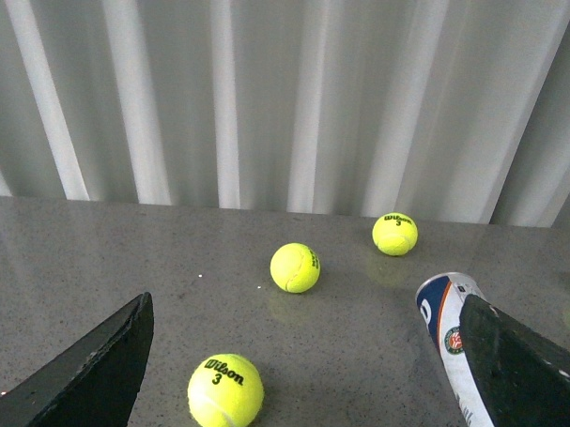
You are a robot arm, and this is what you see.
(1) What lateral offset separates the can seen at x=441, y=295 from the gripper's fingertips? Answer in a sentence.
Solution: The lateral move that lines the hand up with the can seen at x=441, y=295 is 0.173 m right.
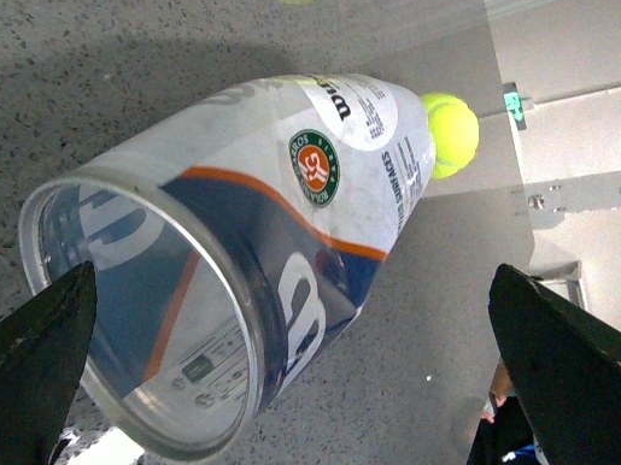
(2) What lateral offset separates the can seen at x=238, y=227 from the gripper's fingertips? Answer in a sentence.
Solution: The lateral move that lines the hand up with the can seen at x=238, y=227 is 0.010 m left.
